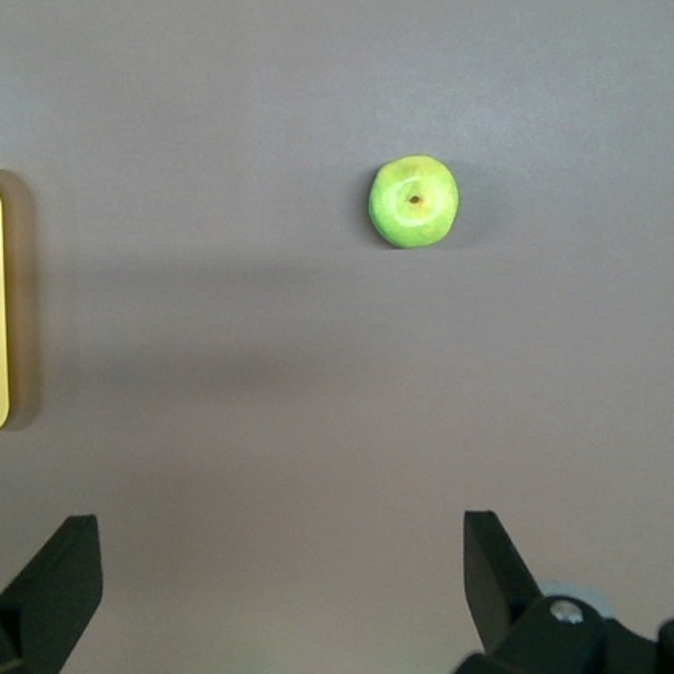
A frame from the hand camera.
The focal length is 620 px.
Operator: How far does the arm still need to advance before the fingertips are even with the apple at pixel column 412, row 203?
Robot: 36.2cm forward.
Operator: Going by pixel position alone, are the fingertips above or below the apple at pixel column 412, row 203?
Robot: In the photo, the fingertips are below the apple at pixel column 412, row 203.
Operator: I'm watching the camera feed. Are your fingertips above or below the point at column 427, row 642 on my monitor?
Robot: The fingertips appear above the point at column 427, row 642 in the image.
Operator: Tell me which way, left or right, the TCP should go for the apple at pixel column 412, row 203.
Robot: I'd say right.
